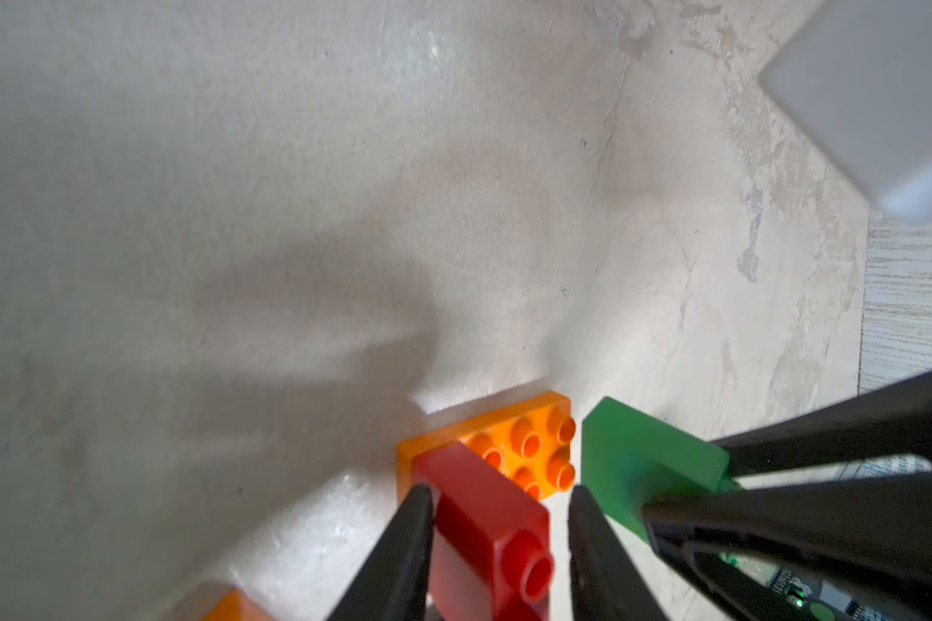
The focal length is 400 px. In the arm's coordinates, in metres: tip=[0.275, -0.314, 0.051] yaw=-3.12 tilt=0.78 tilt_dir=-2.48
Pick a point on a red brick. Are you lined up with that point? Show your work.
Red brick: at (489, 528)
Spot straight below the gripper: (504, 506)
Error right in the image ≈ -0.011 m
Error up in the image ≈ 0.003 m
Image right, in the arm's axes = (cos(yaw), sin(yaw)) = (cos(-3.12), sin(-3.12)) = (-1.000, -0.022)
Image up, in the arm's axes = (-sin(yaw), cos(yaw)) = (0.022, -1.000)
Move = error right × image right + error up × image up = -0.011 × (-1.000, -0.022) + 0.003 × (0.022, -1.000) = (0.011, -0.003) m
New position = tip + move = (0.275, -0.314) + (0.011, -0.003) = (0.286, -0.317) m
Distance to move = √(0.011² + (-0.003)²) = 0.011 m
Lined up (within 0.02 m)? 0.011 < 0.02, so yes
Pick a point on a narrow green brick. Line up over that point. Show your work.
Narrow green brick: at (642, 461)
Spot straight below the gripper: (504, 506)
Error right in the image ≈ 0.043 m
Error up in the image ≈ 0.001 m
Image right, in the arm's axes = (cos(yaw), sin(yaw)) = (cos(-3.12), sin(-3.12)) = (-1.000, -0.022)
Image up, in the arm's axes = (-sin(yaw), cos(yaw)) = (0.022, -1.000)
Move = error right × image right + error up × image up = 0.043 × (-1.000, -0.022) + 0.001 × (0.022, -1.000) = (-0.043, -0.002) m
New position = tip + move = (0.275, -0.314) + (-0.043, -0.002) = (0.232, -0.316) m
Distance to move = √((-0.043)² + (-0.002)²) = 0.043 m
Already lined up (within 0.02 m)? 0.043 ≥ 0.02, so no
